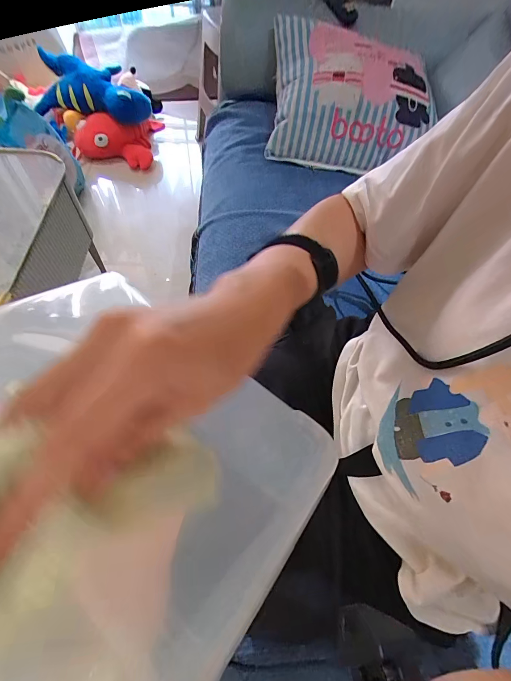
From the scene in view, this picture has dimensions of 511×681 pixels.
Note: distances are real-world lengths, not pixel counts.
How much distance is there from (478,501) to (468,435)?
4.4 centimetres

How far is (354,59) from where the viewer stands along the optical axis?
681 millimetres

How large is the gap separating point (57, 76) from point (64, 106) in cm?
15.6

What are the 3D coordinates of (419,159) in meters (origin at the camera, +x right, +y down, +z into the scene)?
(0.118, -0.130, 0.234)

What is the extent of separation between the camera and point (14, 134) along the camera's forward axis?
1074 mm

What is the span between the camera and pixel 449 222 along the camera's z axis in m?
0.231

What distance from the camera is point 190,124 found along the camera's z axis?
7.354 feet

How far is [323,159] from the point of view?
700 millimetres

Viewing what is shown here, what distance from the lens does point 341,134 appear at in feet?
2.227

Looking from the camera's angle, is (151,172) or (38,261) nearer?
(38,261)

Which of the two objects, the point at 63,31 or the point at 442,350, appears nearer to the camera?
the point at 442,350

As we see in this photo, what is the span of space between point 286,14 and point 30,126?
851 mm

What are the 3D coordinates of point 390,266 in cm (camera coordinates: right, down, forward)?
(12.1, -6.7, 29.3)

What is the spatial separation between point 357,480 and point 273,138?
67.1cm

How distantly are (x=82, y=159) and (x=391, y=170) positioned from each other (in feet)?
5.187

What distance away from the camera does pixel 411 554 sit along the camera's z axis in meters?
0.320

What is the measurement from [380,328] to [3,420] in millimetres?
353

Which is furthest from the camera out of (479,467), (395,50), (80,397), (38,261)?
(38,261)

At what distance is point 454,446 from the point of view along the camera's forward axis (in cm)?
22.7

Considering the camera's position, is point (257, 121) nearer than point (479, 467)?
No

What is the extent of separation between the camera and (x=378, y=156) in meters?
0.699

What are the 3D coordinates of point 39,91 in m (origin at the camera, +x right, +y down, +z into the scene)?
(-0.955, -1.101, 1.438)

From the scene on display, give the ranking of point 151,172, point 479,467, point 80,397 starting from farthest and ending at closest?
point 151,172
point 479,467
point 80,397
